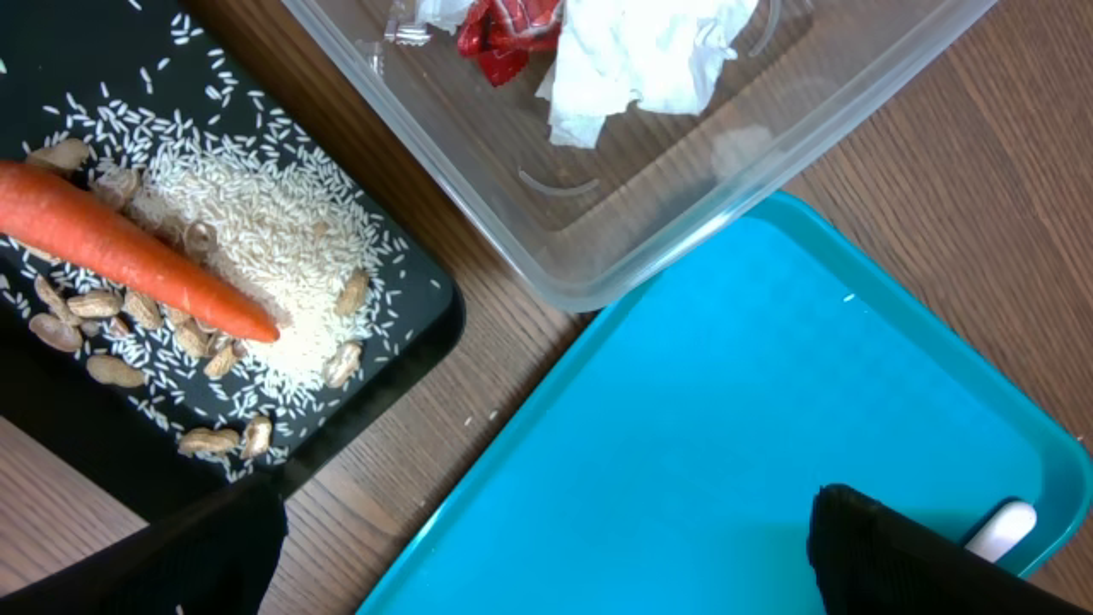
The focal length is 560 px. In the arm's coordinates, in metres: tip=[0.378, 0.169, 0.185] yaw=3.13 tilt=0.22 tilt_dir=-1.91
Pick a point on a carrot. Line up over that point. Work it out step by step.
Carrot: pixel (55, 216)
Where the gripper would land: (519, 284)
Offset right in the image ≈ -0.191 m
Offset up in the image ≈ 0.038 m
Image right, in the arm's axes = (cos(yaw), sin(yaw)) = (cos(3.13), sin(3.13)) = (-1.000, 0.012)
Image up, in the arm's axes = (-sin(yaw), cos(yaw)) = (-0.012, -1.000)
Move = offset right × image right + offset up × image up = -0.191 × (-1.000, 0.012) + 0.038 × (-0.012, -1.000) = (0.191, -0.040) m
Goal = tip + move = (0.378, 0.169) + (0.191, -0.040) = (0.569, 0.129) m
Length of the move = √(0.191² + (-0.040)²) = 0.195 m
Already lined up (within 0.02 m)? 0.195 ≥ 0.02, so no
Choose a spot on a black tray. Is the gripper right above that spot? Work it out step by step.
Black tray: pixel (77, 43)
Where the gripper would land: (519, 284)
Offset right in the image ≈ -0.189 m
Offset up in the image ≈ 0.109 m
Image right, in the arm's axes = (cos(yaw), sin(yaw)) = (cos(3.13), sin(3.13)) = (-1.000, 0.012)
Image up, in the arm's axes = (-sin(yaw), cos(yaw)) = (-0.012, -1.000)
Move = offset right × image right + offset up × image up = -0.189 × (-1.000, 0.012) + 0.109 × (-0.012, -1.000) = (0.188, -0.111) m
Goal = tip + move = (0.378, 0.169) + (0.188, -0.111) = (0.566, 0.058) m
Length of the move = √(0.188² + (-0.111)²) = 0.218 m
Lined up (within 0.02 m)? 0.218 ≥ 0.02, so no
